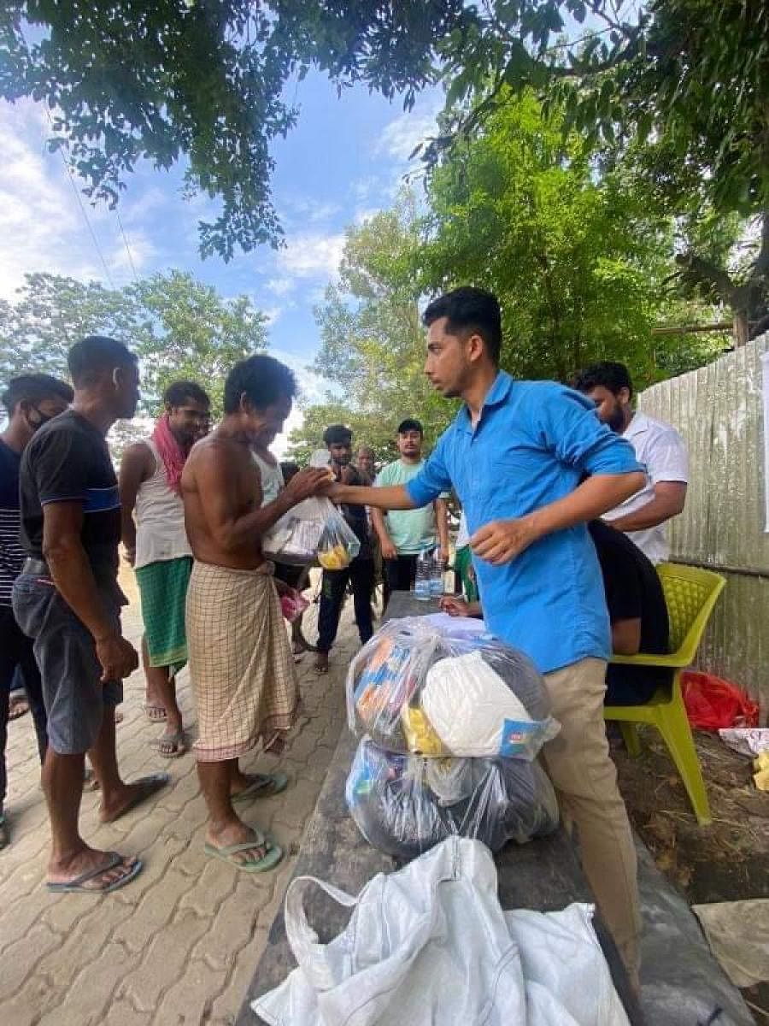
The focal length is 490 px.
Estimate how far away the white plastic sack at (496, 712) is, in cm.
98.7
